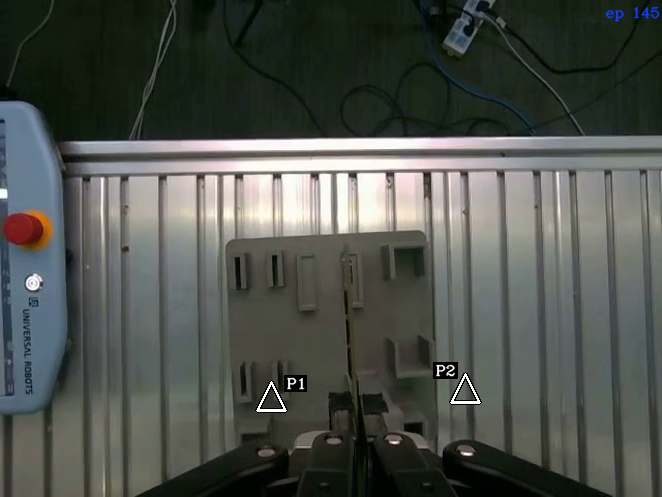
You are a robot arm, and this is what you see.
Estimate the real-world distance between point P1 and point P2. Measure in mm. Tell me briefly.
Around 203mm, point to point.
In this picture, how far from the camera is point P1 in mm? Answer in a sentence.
I'd estimate 415mm.
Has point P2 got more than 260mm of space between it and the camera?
yes
